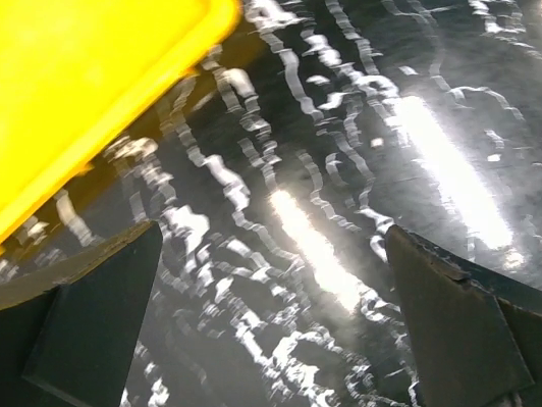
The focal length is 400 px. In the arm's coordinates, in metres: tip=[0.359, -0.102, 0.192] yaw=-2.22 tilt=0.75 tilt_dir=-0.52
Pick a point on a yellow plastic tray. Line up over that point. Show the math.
Yellow plastic tray: pixel (75, 27)
Where the gripper would land: (301, 177)
Error right in the picture ≈ -0.193 m
Error up in the picture ≈ 0.124 m
Picture right, in the arm's axes = (cos(yaw), sin(yaw)) = (cos(-2.22), sin(-2.22)) = (-0.605, -0.797)
Picture up, in the arm's axes = (-sin(yaw), cos(yaw)) = (0.797, -0.605)
Move = error right × picture right + error up × picture up = -0.193 × (-0.605, -0.797) + 0.124 × (0.797, -0.605) = (0.216, 0.079) m
New position = tip + move = (0.359, -0.102) + (0.216, 0.079) = (0.575, -0.023) m
Distance to move = √(0.216² + 0.079²) = 0.230 m
Lined up to begin with (within 0.02 m)? 0.230 ≥ 0.02, so no
